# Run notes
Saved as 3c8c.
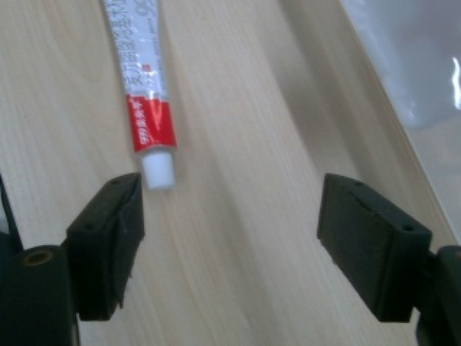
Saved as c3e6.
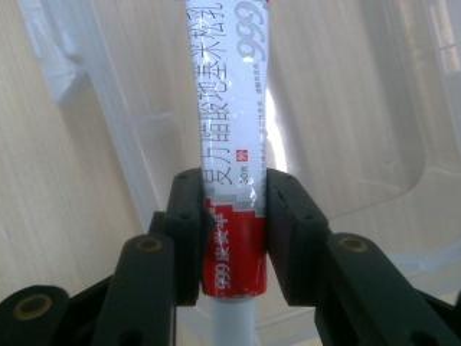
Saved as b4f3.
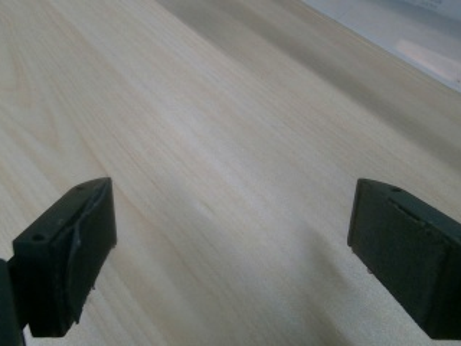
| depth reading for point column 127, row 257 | 11.9cm |
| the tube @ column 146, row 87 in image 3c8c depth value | 14.9cm |
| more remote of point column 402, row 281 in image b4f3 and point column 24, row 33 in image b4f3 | point column 24, row 33 in image b4f3 |
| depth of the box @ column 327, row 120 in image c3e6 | 23.0cm |
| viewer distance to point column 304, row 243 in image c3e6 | 7.4cm |
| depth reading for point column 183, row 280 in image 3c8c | 16.0cm |
